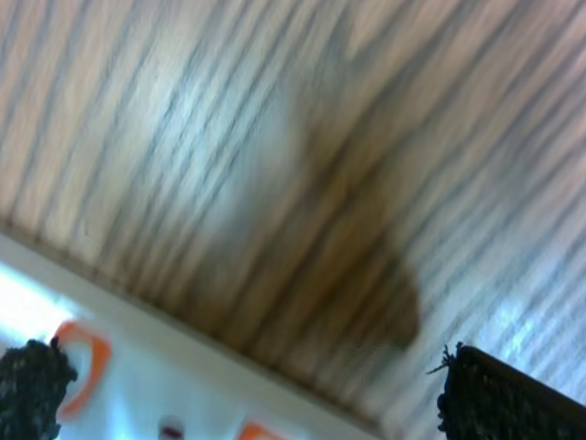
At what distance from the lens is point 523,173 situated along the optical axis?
10.3cm

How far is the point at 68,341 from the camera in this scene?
96 mm

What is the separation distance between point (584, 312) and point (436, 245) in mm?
42

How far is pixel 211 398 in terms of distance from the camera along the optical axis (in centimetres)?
9.8

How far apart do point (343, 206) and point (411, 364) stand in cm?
4.9

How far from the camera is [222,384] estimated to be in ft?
0.333

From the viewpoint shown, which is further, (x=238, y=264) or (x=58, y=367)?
(x=238, y=264)

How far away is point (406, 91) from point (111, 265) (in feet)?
0.305

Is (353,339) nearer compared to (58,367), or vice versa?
(58,367)

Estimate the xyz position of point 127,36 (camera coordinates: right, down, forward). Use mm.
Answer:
(-43, -47, 100)

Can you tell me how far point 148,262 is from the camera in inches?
4.44

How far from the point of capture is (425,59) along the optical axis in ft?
0.323

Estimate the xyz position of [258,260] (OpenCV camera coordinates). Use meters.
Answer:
(-0.010, 0.011, 0.111)

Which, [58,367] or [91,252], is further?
[91,252]

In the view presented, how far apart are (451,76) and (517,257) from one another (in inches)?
1.92

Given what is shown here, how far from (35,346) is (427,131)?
4.04 inches

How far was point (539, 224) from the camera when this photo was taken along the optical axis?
106mm

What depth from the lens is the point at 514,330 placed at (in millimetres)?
112

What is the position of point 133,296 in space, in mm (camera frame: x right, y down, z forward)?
(-47, 23, 115)

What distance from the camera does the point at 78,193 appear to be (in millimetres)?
109

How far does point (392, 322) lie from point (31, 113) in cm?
11.5
